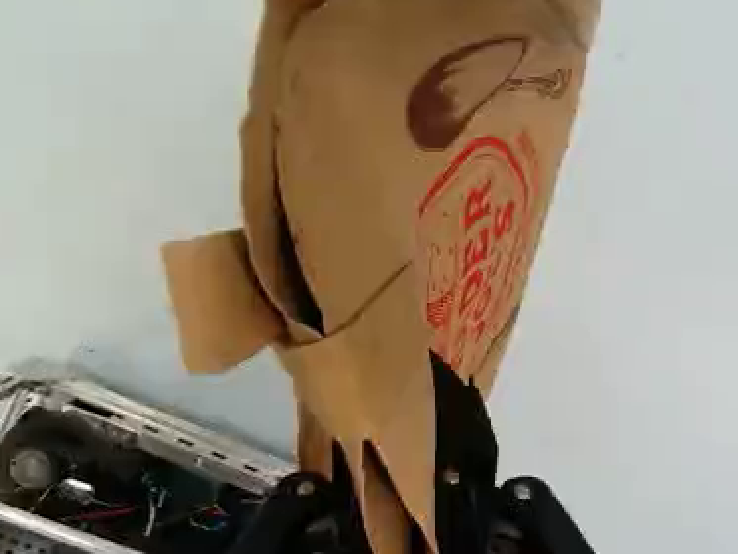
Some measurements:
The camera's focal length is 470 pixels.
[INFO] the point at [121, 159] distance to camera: 70.8 cm
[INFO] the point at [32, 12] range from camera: 66.9 cm
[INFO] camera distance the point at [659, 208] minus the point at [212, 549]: 9.9 cm
